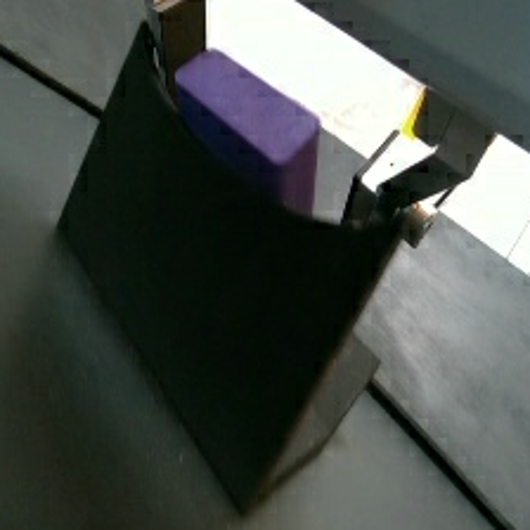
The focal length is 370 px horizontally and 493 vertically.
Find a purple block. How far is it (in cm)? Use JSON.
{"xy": [268, 138], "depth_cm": 11.5}
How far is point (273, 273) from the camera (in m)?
0.11
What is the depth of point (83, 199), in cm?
15.4
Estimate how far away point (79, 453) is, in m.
0.08
